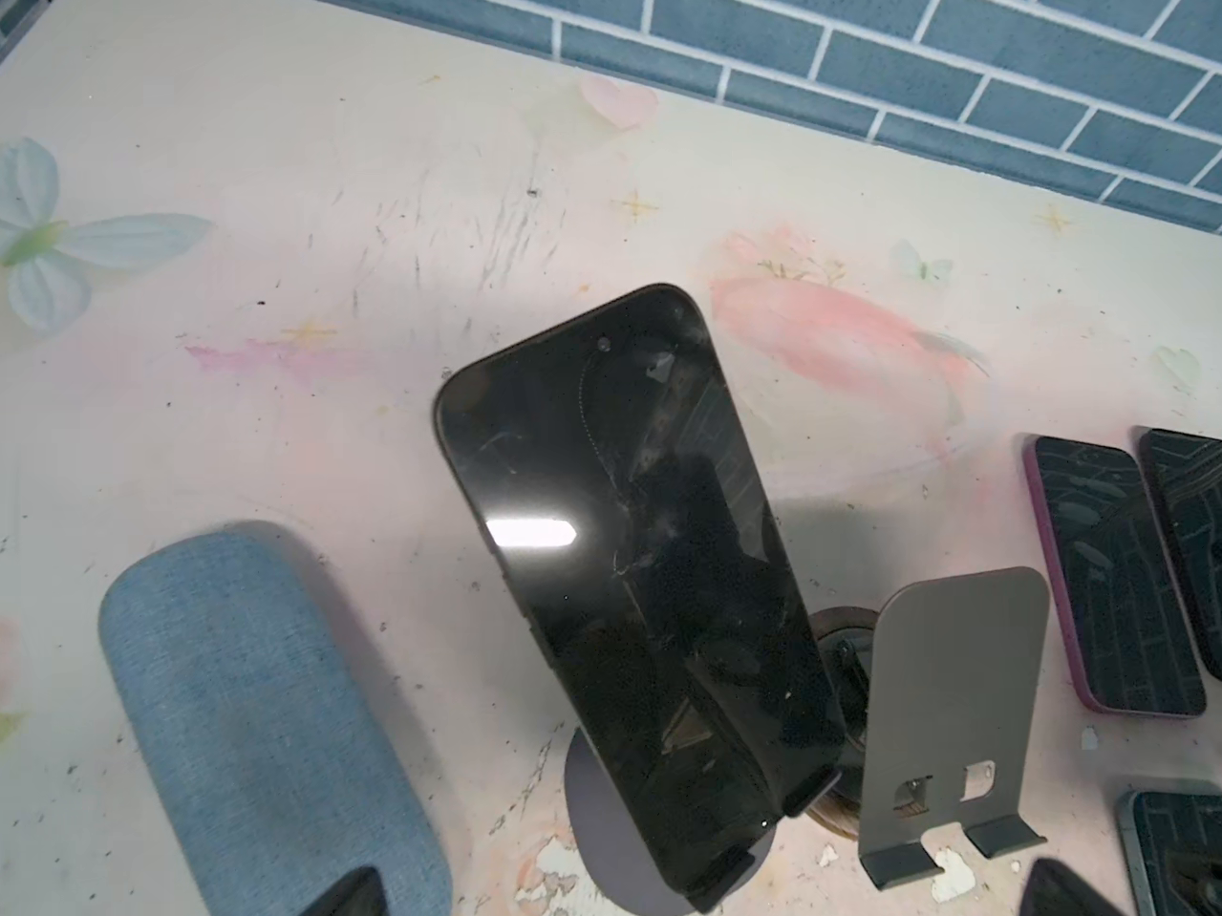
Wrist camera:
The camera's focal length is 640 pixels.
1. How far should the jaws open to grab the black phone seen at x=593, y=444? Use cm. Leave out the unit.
7.0
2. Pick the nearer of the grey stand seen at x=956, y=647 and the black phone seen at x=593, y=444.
black phone
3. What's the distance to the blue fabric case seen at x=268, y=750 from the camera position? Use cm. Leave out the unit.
20.5
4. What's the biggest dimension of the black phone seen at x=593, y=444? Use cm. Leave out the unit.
14.3
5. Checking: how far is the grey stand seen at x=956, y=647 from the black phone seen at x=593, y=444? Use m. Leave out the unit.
0.139
